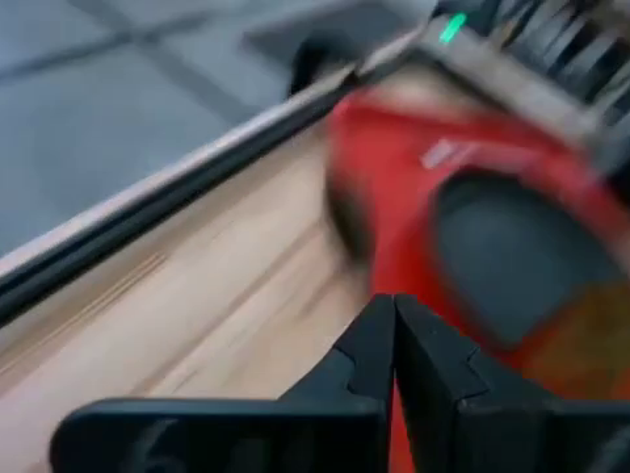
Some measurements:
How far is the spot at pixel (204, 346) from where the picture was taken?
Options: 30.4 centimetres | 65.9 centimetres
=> 30.4 centimetres
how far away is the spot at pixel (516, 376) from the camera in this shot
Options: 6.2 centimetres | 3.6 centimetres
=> 6.2 centimetres
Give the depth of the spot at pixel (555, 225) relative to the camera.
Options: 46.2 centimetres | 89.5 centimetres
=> 46.2 centimetres
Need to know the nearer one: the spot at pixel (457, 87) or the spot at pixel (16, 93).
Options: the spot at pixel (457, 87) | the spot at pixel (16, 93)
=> the spot at pixel (457, 87)
